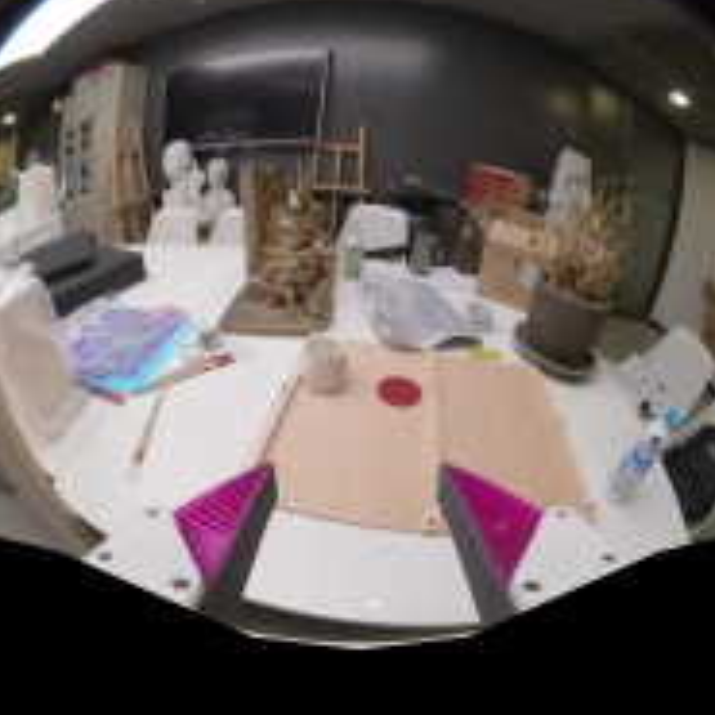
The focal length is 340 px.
**Question:** Please report the distance between the lens and pixel (616, 318).
**Answer:** 3.07m.

**Question:** i need the depth for the table at (160, 454)
**Answer:** 0.48m.

**Question:** What is the depth value of pixel (338, 206)?
**Answer:** 2.53m.

